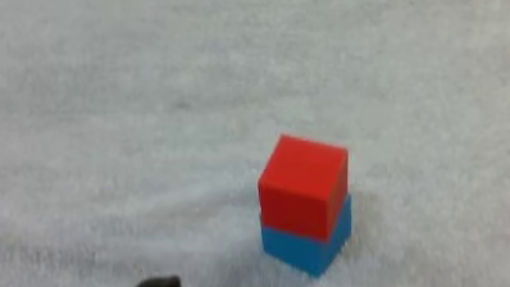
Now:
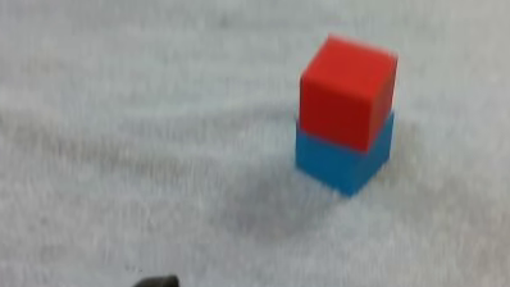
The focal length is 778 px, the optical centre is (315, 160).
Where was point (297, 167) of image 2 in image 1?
[266, 252]
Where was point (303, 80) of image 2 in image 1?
[261, 185]
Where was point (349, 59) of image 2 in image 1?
[302, 157]
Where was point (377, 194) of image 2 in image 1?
[343, 271]
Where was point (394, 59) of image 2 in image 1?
[344, 151]
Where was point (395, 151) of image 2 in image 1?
[356, 224]
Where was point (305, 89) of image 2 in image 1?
[264, 193]
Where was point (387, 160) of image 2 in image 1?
[350, 235]
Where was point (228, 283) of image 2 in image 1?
out of view
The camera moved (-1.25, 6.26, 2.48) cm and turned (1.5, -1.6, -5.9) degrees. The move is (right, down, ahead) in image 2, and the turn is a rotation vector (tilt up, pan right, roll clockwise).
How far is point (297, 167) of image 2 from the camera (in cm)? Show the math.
In image 1: (266, 252)
Lens distortion: small
Corrected for the turn = (266, 252) rotated by (-1.5, 1.6, 5.9) degrees = (277, 268)
Parallax in y = 268 - 167 = 101 px
Pixels from centre = 268 - 160 = 108 px
Depth = (focal length * move down - pixels from centre * move ahead) / parallax = (778 * 6.26 - 108 * 2.48) / 101 = (4870.28 - 267.84) / 101 = 4602.44 / 101 = 45.6 cm
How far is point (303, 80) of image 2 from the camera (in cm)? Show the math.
In image 1: (261, 185)
Lens distortion: small
Corrected for the turn = (261, 185) rotated by (-1.5, 1.6, 5.9) degrees = (279, 201)
Parallax in y = 201 - 80 = 121 px
Pixels from centre = 201 - 160 = 41 px
Depth = (focal length * move down - pixels from centre * move ahead) / parallax = (778 * 6.26 - 41 * 2.48) / 121 = (4870.28 - 101.68) / 121 = 4768.6 / 121 = 39.4 cm
